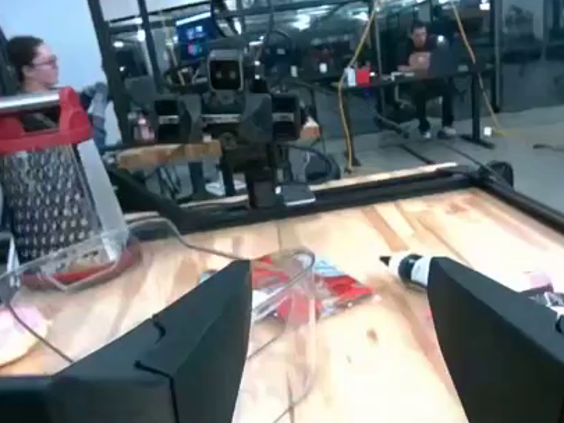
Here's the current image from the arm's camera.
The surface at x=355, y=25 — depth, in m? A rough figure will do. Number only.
4.46
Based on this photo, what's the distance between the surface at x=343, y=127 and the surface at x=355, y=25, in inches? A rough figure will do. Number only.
40
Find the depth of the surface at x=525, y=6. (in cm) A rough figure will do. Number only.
455
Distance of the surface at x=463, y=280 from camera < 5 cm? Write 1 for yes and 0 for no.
0
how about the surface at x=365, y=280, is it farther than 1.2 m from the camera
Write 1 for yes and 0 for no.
0
